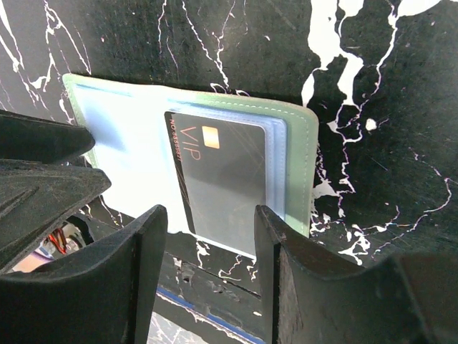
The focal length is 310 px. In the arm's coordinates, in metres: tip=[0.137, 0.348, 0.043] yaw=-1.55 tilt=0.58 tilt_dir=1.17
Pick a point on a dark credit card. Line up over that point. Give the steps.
Dark credit card: pixel (218, 146)
Where the gripper would land: (228, 188)
Offset right in the picture ≈ -0.005 m
Offset up in the picture ≈ 0.025 m
Picture right, in the arm's axes = (cos(yaw), sin(yaw)) = (cos(-1.55), sin(-1.55)) = (0.021, -1.000)
Picture up, in the arm's axes = (-sin(yaw), cos(yaw)) = (1.000, 0.021)
Move = offset right × picture right + offset up × picture up = -0.005 × (0.021, -1.000) + 0.025 × (1.000, 0.021) = (0.025, 0.006) m
Goal = tip + move = (0.137, 0.348) + (0.025, 0.006) = (0.162, 0.354) m
Distance to move = √(0.025² + 0.006²) = 0.026 m
Already lined up (within 0.02 m)? 0.026 ≥ 0.02, so no
